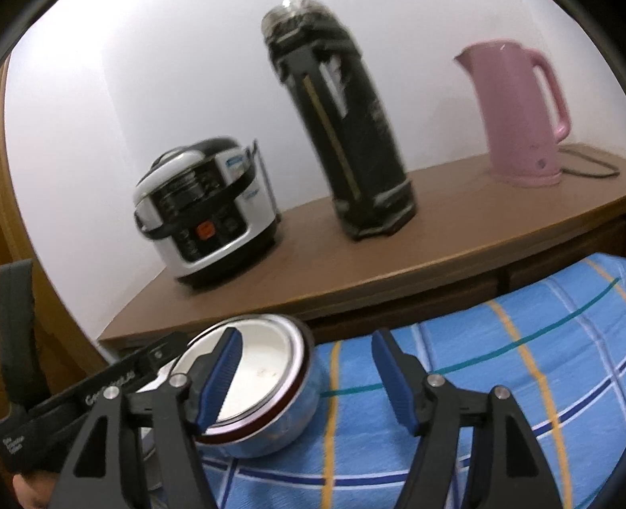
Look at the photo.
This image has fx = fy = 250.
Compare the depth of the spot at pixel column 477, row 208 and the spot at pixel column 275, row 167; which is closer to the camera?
spot at pixel column 477, row 208
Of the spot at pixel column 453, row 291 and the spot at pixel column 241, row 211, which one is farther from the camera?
spot at pixel column 241, row 211
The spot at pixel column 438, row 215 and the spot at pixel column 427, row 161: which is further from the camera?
spot at pixel column 427, row 161
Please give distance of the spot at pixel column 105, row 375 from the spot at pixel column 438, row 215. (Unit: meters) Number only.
0.352
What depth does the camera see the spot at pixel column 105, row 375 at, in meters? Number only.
0.078
